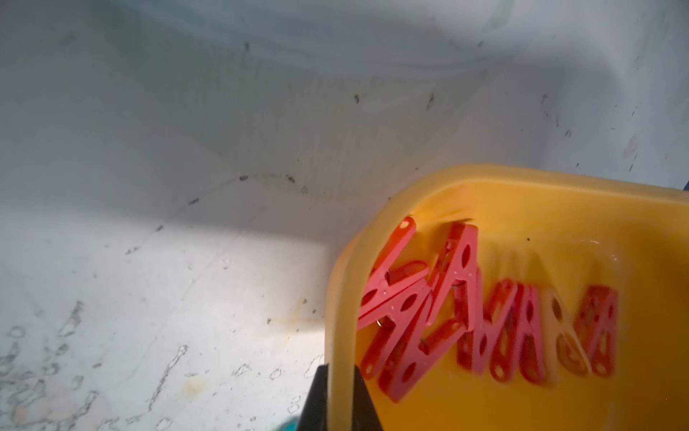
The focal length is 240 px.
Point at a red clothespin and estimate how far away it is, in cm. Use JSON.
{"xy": [596, 319], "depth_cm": 16.9}
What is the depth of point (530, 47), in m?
0.154
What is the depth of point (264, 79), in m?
0.100
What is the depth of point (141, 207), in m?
0.098
